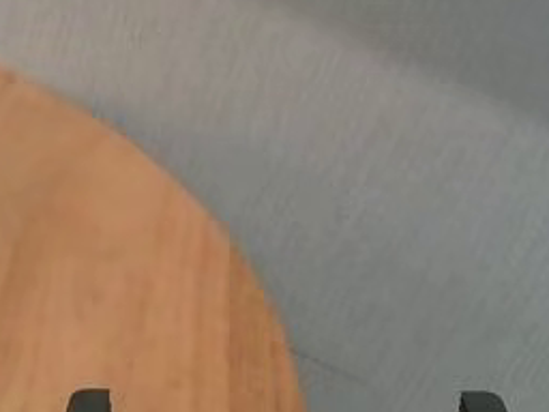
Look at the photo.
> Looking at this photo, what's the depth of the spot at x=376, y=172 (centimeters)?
56.0 centimeters
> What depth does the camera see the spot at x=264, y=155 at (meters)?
0.572 meters
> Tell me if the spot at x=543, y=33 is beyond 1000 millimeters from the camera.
No
